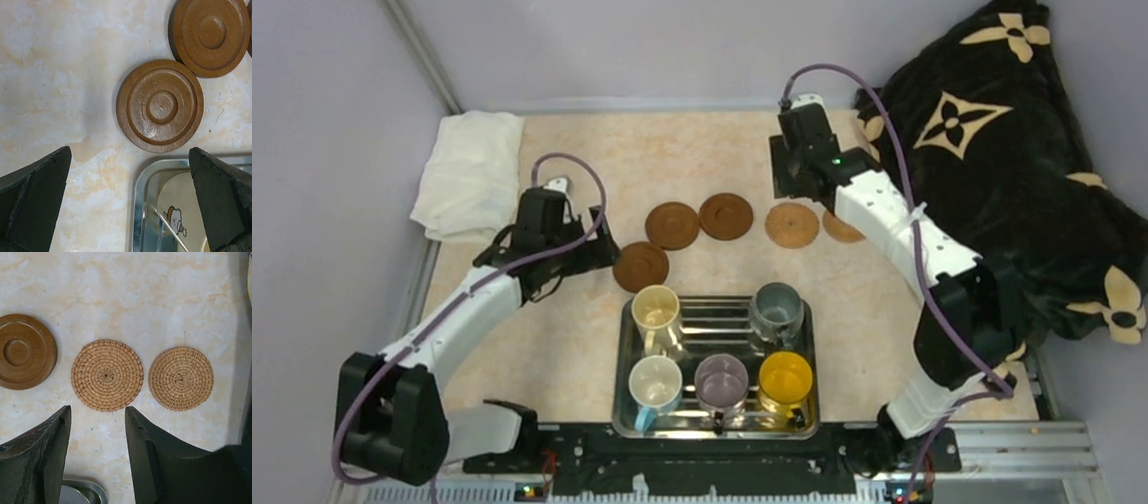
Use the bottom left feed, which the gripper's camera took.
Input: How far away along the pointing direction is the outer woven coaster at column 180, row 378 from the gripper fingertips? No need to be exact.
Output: 12 cm
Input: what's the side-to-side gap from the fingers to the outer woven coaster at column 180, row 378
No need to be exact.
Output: 12 cm right
